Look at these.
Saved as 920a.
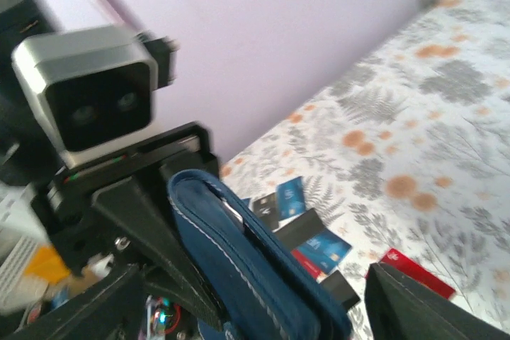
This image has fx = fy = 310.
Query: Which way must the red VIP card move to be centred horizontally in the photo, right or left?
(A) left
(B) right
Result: A
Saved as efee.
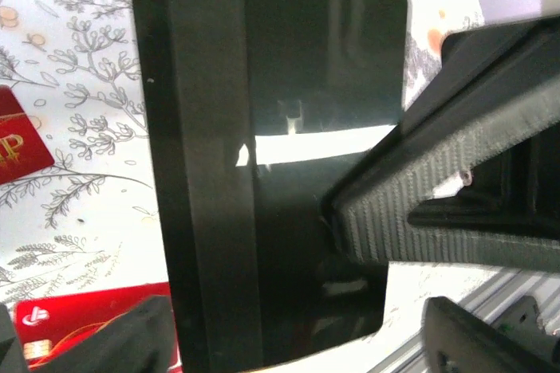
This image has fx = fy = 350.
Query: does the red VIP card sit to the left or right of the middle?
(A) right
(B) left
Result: B
